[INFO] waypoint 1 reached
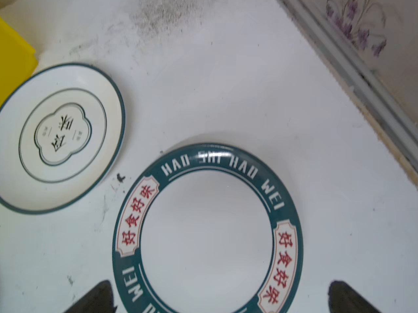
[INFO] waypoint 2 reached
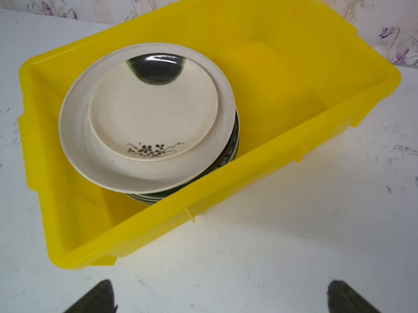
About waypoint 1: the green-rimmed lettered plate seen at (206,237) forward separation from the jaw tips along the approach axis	0.110 meters.
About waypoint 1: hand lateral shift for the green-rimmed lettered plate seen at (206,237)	0.011 meters to the left.
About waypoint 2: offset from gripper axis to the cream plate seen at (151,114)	0.080 meters to the left and 0.017 meters up.
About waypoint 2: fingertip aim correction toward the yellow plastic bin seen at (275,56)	0.099 meters to the right and 0.073 meters up.
